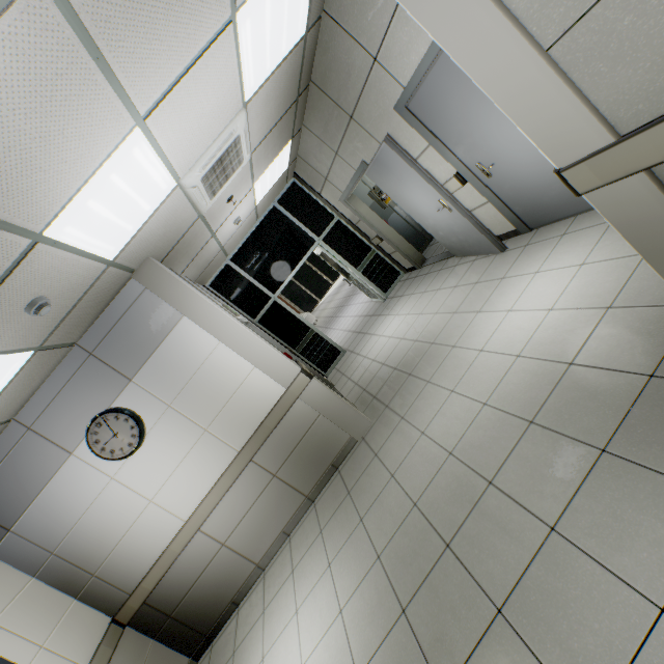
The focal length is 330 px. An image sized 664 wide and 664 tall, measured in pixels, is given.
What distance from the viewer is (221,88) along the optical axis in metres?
2.74

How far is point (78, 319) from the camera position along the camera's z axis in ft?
10.8

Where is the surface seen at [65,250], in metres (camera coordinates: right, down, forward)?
(-1.97, -0.60, 2.46)

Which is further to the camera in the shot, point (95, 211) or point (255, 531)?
point (255, 531)

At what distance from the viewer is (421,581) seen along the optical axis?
219 cm

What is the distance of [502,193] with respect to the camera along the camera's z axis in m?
3.82

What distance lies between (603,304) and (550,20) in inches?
75.6

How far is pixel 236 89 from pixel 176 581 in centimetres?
526

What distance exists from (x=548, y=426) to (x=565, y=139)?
166 centimetres

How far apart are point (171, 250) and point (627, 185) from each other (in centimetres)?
428

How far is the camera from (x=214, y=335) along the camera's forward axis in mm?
3855

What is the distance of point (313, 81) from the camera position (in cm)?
429

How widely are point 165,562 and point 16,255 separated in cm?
359

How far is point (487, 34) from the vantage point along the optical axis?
1392 millimetres

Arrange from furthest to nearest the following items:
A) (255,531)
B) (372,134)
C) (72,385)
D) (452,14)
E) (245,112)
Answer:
(372,134) → (255,531) → (72,385) → (245,112) → (452,14)

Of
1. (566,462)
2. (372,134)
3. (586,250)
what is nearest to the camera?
(566,462)

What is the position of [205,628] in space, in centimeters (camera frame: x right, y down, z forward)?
(-151, 356, 399)

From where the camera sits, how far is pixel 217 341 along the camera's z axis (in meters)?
3.89

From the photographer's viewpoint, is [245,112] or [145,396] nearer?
[245,112]

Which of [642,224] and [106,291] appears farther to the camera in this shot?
[106,291]

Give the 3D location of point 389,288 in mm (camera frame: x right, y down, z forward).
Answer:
(1336, -999, 7703)

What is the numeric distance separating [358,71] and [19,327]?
13.5 ft

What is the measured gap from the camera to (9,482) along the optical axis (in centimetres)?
355
